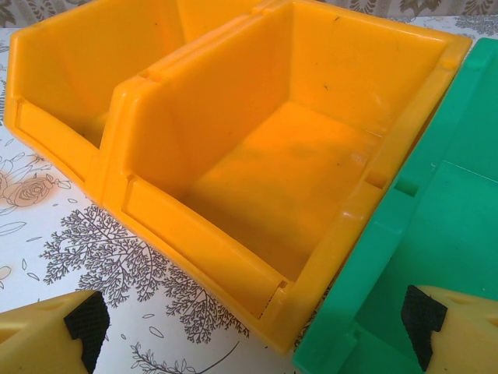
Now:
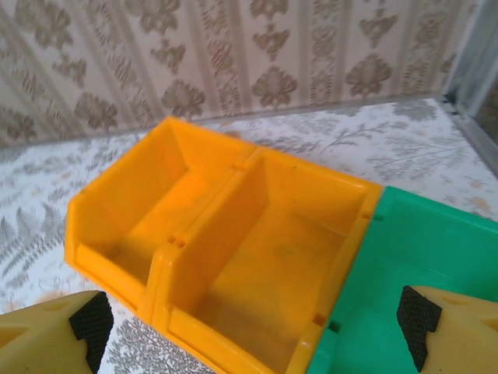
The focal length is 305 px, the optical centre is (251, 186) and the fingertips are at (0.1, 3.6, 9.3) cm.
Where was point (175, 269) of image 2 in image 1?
[143, 111]
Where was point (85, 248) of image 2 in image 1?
[32, 107]
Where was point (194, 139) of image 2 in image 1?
[201, 3]
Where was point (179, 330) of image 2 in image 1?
[142, 212]
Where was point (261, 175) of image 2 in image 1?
[287, 38]
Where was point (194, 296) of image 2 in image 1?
[172, 181]
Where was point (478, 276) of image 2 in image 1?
out of view
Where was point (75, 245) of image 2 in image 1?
[18, 100]
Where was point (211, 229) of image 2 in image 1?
[206, 79]
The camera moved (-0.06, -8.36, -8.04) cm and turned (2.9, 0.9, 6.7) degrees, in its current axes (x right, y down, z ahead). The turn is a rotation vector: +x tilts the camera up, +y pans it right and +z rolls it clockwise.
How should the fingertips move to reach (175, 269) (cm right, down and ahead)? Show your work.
Match in image 1: (143, 111)
Lens distortion: small
Corrected for the turn = (143, 111) rotated by (-2.9, -0.9, -6.7) degrees = (132, 140)
Disparity in y = 140 - 269 = -129 px
Pixels from centre = 140 - 186 = -46 px
Depth = (focal length * move down - pixels from centre * move ahead) / disparity = (305 * (-8.36) - (-46) * (-8.04)) / (-129) = (-2549.8 - 369.84) / (-129) = -2919.64 / (-129) = 22.6 cm
Right of the camera = (x - centre x) * depth / focal length = (175 - 251) * 22.6 / 305 = -5.6 cm
Down from the camera = (y - centre y) * depth / focal length = (269 - 186) * 22.6 / 305 = 6.2 cm
Offset = (right, down, depth) - fingertips = (-5.6, 6.2, 22.6) - (0.1, 3.6, 9.3) = (-5.7, 2.6, 13.3) cm
If I closed now, would that point be between the fingertips? no
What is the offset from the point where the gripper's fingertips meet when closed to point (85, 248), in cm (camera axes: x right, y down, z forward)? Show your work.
Match in image 1: (32, 107)
Lens distortion: small
Corrected for the turn = (32, 107) rotated by (-2.9, -0.9, -6.7) degrees = (20, 149)
Disparity in y = 149 - 248 = -99 px
Pixels from centre = 149 - 186 = -37 px
Depth = (focal length * move down - pixels from centre * move ahead) / disparity = (305 * (-8.36) - (-37) * (-8.04)) / (-99) = (-2549.8 - 297.48) / (-99) = -2847.28 / (-99) = 28.8 cm
Right of the camera = (x - centre x) * depth / focal length = (85 - 251) * 28.8 / 305 = -15.7 cm
Down from the camera = (y - centre y) * depth / focal length = (248 - 186) * 28.8 / 305 = 5.9 cm
Offset = (right, down, depth) - fingertips = (-15.7, 5.9, 28.8) - (0.1, 3.6, 9.3) = (-15.8, 2.3, 19.5) cm
If I closed now, would that point be between the fingertips? no
